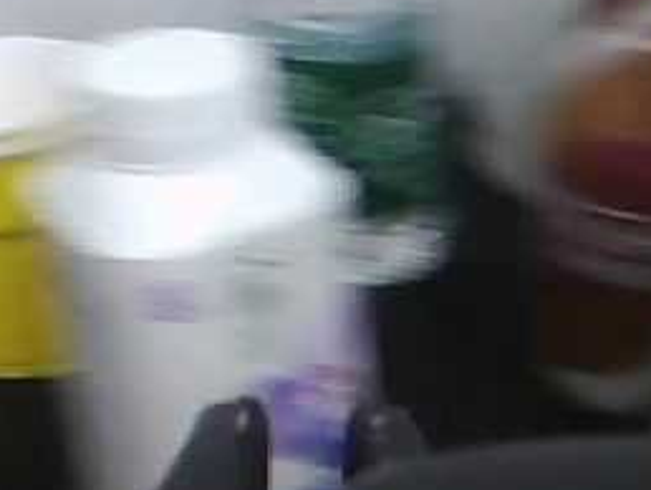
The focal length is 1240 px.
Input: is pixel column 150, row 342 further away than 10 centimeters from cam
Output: yes
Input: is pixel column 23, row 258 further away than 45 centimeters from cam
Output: no
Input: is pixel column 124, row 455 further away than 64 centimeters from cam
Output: no
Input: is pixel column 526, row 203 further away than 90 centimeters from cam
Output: no
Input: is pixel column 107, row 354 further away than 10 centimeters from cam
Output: yes
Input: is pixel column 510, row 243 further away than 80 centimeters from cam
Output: no
